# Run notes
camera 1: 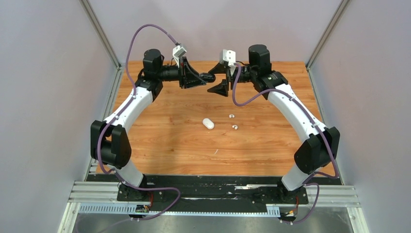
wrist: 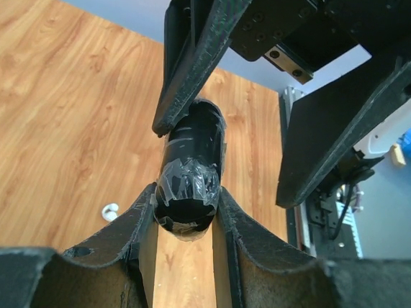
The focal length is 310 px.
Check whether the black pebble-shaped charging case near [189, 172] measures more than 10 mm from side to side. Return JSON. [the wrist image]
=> {"estimate": true}
